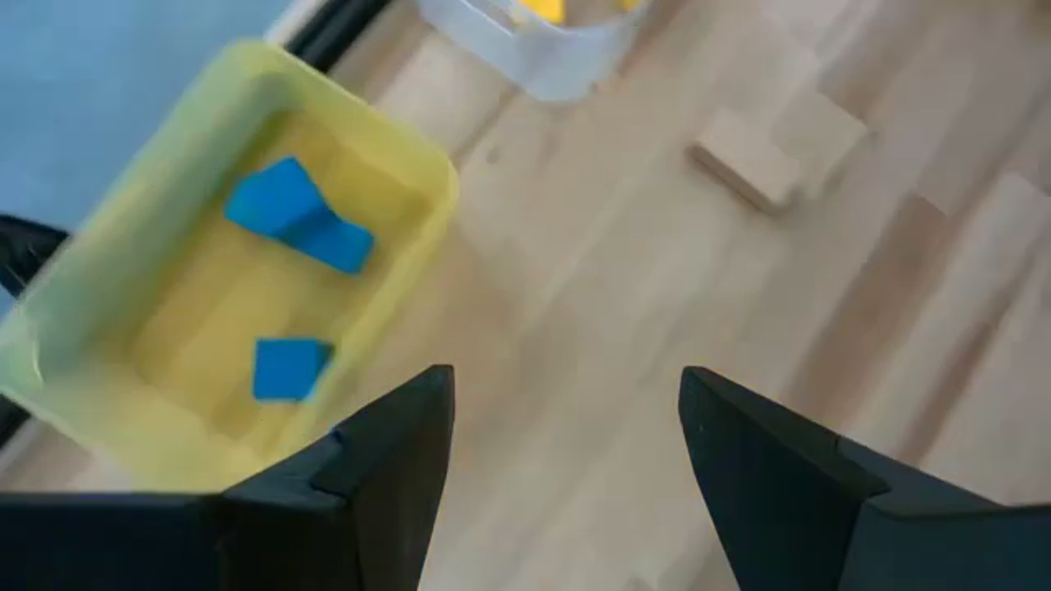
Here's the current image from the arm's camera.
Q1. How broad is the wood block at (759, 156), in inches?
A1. 1.4 in

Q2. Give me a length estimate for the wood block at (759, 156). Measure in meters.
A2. 0.060 m

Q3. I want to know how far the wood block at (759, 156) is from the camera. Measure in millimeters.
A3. 302 mm

